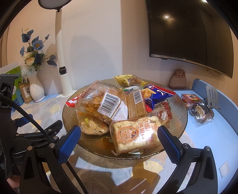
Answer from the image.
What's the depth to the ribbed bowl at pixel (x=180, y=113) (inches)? 5.7 inches
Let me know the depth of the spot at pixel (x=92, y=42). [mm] 330 millimeters
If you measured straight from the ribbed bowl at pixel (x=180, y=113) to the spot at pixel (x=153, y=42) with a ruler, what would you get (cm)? 24.1 centimeters
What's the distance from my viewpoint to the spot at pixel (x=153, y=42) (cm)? 24.7 centimeters
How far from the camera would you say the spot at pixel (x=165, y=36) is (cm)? 23.0 centimeters
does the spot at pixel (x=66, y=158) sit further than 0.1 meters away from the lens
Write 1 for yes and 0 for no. 0
